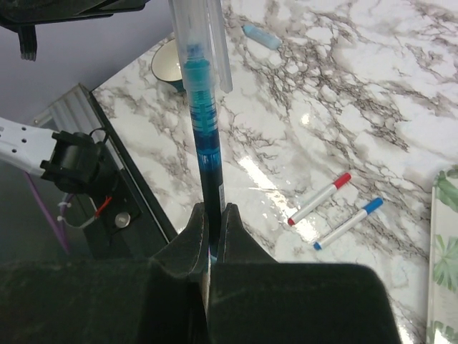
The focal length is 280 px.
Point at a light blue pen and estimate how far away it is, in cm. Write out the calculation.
Location: (377, 202)
Endpoints: (314, 248), (381, 199)
Size in pixels = sqrt((381 - 314)^2 + (248 - 199)^2) = 83 px
Physical size ≈ 12.4 cm
Distance = focal length * physical size / size in pixels = 280 * 12.4 / 83 = 41.8 cm
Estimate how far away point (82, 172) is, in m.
0.426
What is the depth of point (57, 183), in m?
0.425
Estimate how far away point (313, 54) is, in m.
0.551
